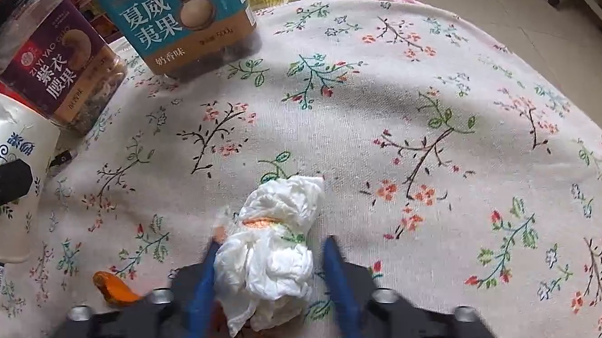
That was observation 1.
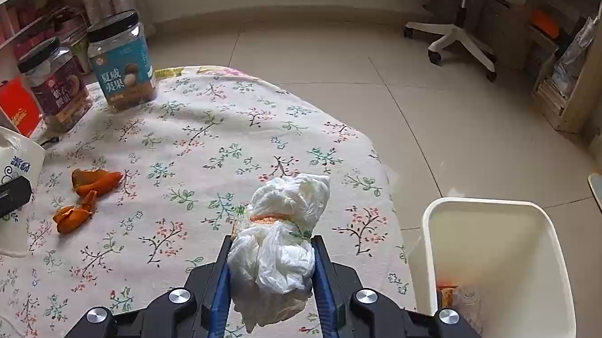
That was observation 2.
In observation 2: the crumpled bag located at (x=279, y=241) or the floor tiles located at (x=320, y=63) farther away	the floor tiles
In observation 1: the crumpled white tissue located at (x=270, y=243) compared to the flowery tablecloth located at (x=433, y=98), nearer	the crumpled white tissue
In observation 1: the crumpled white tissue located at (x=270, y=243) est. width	3.6 centimetres
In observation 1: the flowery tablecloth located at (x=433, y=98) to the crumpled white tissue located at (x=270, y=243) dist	11.9 centimetres
